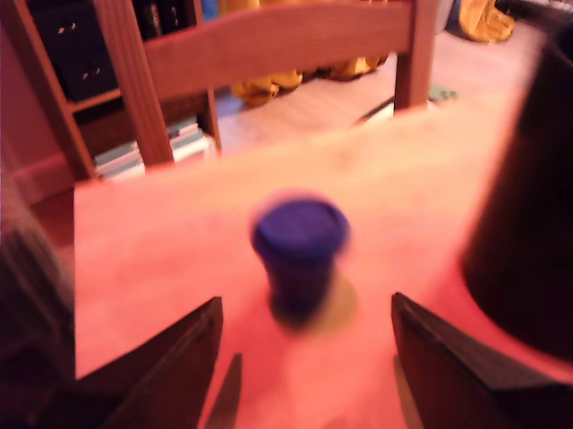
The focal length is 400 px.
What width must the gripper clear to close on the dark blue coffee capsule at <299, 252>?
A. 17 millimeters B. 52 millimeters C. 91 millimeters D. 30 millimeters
D. 30 millimeters
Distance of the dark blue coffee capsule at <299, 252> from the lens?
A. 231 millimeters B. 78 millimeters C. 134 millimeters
C. 134 millimeters
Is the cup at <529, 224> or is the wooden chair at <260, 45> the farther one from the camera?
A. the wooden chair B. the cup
A. the wooden chair
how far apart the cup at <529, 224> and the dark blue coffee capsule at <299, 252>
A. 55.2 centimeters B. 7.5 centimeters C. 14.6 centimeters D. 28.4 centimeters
B. 7.5 centimeters
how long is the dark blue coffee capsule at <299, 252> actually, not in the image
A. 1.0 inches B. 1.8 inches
B. 1.8 inches
